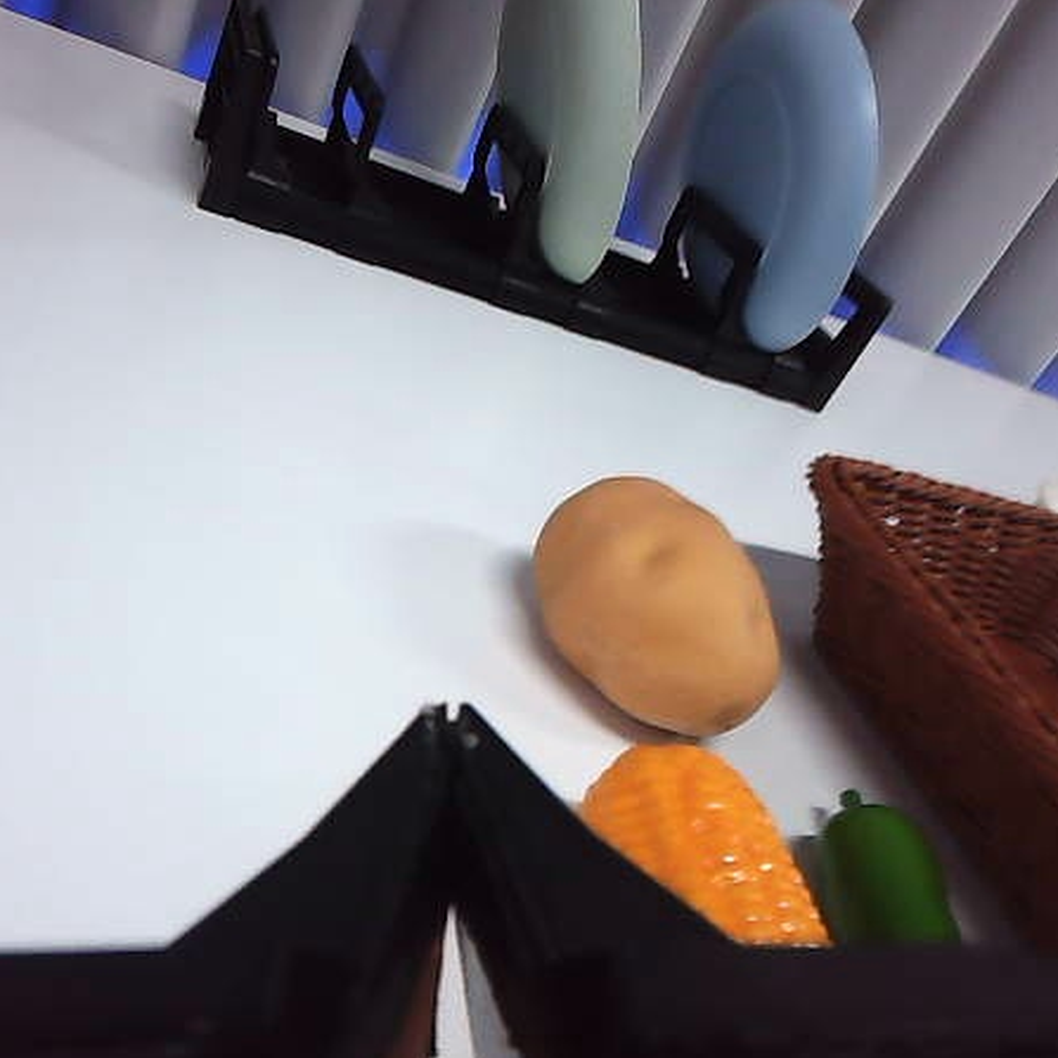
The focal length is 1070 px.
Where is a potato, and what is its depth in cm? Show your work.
Location: (654, 600)
Opposite edges: (559, 507), (758, 706)
Span in the image = √((758 - 559)² + (706 - 507)²) = 281 px
Physical span ≈ 8.6 cm
Distance = focal length · physical span / span in the image = 1070 · 8.6 / 281 = 32.7 cm
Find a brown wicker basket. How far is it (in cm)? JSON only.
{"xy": [1011, 694], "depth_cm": 31.5}
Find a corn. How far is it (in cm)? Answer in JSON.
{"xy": [671, 805], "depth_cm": 23.8}
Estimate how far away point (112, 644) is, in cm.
27.5
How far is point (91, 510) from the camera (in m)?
0.314
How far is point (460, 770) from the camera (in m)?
0.110
